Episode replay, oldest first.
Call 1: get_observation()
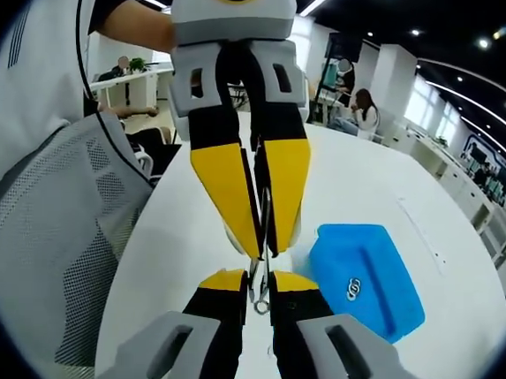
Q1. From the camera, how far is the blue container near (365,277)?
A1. 21.4 cm.

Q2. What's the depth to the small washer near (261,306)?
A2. 17.6 cm.

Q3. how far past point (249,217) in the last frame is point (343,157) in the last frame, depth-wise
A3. 47.1 cm.

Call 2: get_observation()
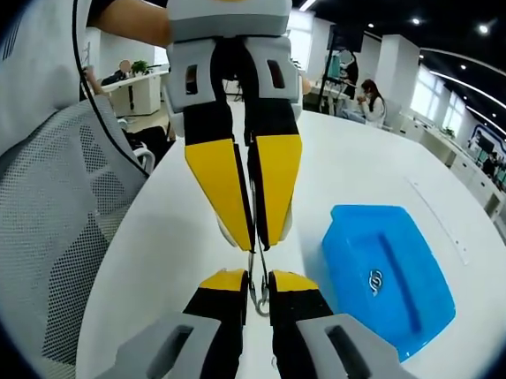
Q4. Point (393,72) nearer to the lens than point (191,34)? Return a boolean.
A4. False

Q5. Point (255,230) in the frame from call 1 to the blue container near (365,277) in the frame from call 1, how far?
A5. 24.2 cm.

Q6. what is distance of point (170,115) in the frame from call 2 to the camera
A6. 8.0 cm.

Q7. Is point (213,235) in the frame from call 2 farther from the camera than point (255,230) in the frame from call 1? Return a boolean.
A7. True

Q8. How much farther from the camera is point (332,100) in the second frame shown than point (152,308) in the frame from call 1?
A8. 182.8 cm.

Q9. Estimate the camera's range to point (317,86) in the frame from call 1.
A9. 165.5 cm.

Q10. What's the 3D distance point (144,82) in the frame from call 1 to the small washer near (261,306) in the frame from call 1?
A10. 348.4 cm.

